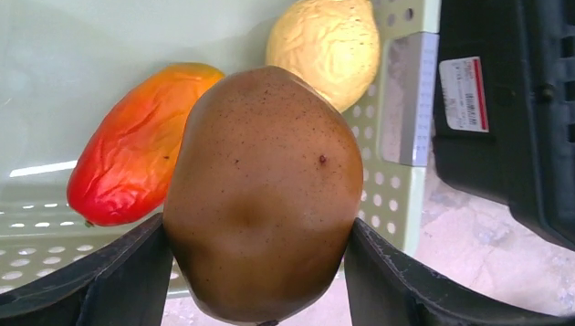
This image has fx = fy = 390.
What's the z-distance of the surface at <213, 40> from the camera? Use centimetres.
26.2 centimetres.

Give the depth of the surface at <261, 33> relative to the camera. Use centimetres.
27.4 centimetres.

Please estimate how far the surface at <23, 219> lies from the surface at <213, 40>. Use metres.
0.163 metres.

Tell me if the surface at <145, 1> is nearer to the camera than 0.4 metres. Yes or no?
Yes.

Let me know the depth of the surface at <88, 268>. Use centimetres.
8.9 centimetres.

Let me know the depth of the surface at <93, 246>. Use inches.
9.3 inches.

